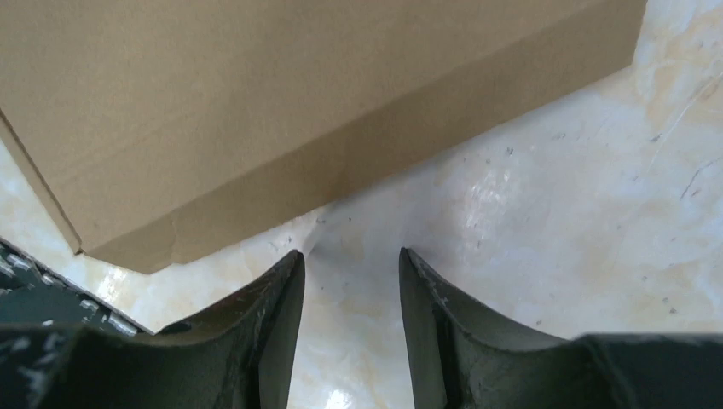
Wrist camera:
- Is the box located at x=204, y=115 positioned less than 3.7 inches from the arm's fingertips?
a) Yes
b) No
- a) Yes
